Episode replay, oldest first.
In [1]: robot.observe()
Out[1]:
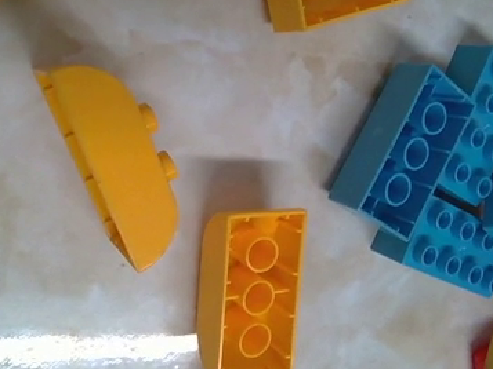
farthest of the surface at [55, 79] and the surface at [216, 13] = The surface at [216, 13].
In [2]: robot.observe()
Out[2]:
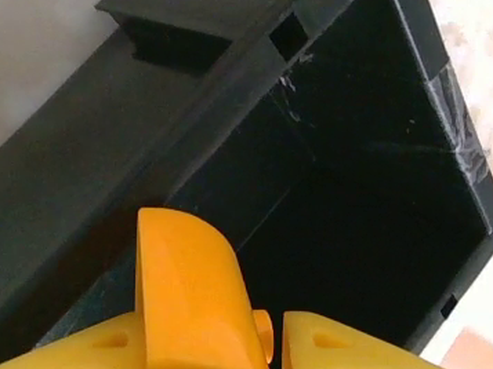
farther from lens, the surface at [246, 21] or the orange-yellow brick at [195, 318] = The surface at [246, 21].
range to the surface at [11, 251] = 112 mm.
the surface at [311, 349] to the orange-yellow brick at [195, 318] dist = 18 mm.
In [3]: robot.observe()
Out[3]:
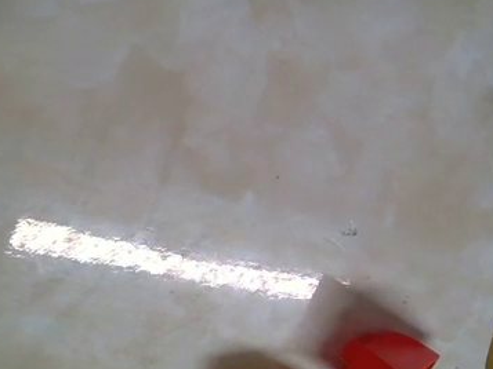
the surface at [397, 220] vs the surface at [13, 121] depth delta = 51 mm.
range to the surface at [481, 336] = 252 mm.
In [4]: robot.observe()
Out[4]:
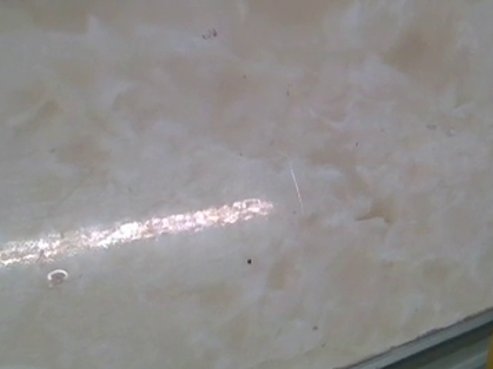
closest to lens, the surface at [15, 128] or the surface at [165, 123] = The surface at [15, 128].
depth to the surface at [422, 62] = 263 mm.
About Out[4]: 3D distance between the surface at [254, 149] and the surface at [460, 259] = 166 mm.
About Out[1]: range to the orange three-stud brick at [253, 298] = 200 mm.
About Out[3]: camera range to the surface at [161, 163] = 184 mm.
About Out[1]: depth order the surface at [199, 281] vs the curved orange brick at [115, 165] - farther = The surface at [199, 281].
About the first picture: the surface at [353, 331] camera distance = 251 mm.
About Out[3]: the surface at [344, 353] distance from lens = 217 mm.
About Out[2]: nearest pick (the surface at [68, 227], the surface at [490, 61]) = The surface at [68, 227].
